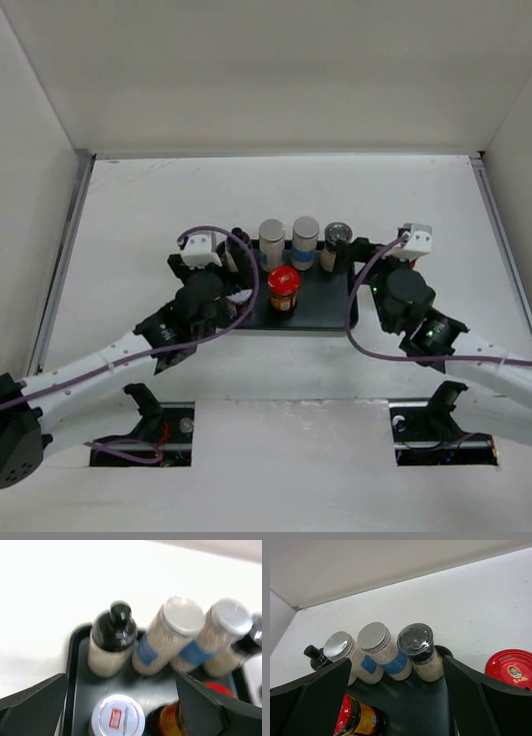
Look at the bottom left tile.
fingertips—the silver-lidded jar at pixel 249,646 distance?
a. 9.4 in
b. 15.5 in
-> a
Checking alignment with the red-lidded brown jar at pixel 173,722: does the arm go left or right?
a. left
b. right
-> b
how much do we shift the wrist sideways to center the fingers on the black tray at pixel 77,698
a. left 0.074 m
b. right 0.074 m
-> a
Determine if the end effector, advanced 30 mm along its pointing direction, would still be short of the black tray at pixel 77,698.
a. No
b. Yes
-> b
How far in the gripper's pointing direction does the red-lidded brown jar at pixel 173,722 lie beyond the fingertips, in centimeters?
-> 0.6 cm
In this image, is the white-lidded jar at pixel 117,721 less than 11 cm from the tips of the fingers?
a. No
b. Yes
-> b
